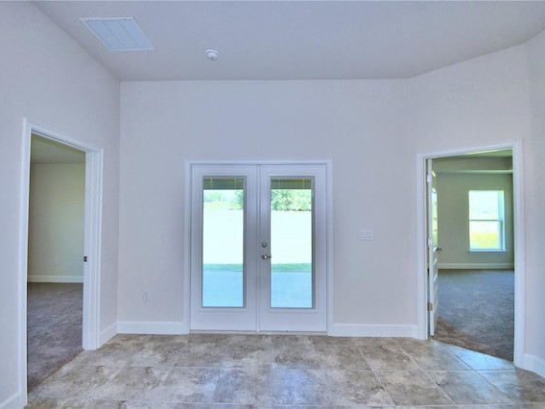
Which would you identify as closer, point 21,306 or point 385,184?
point 21,306

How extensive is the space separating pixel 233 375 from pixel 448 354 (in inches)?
88.1

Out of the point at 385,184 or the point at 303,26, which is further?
the point at 385,184

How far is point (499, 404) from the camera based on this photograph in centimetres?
217

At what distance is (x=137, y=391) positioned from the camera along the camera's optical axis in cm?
219

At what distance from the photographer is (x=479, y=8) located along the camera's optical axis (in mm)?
2198

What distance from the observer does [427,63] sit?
9.85 ft

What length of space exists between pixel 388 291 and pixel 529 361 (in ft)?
4.25

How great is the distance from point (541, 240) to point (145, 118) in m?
4.36

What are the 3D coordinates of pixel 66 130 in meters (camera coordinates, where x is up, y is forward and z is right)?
(0.69, 2.44, -1.91)

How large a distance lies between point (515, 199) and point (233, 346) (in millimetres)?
3261

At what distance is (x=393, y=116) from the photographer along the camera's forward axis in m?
3.32

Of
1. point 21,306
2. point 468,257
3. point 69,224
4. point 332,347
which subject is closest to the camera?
point 21,306

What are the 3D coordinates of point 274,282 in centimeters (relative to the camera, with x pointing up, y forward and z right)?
(-97, 333, 2)

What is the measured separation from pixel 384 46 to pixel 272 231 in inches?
89.7

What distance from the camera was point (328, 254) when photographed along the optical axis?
10.7 ft

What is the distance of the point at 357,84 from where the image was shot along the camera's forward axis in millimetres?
3325

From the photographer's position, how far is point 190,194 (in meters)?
3.29

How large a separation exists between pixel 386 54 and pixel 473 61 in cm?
97

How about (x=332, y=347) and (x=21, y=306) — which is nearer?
(x=21, y=306)

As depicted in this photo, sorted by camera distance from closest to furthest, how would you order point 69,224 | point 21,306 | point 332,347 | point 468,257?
point 21,306 < point 332,347 < point 69,224 < point 468,257

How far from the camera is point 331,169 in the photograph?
3298 mm

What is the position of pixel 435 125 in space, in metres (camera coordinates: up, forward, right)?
(0.91, 3.14, 1.86)
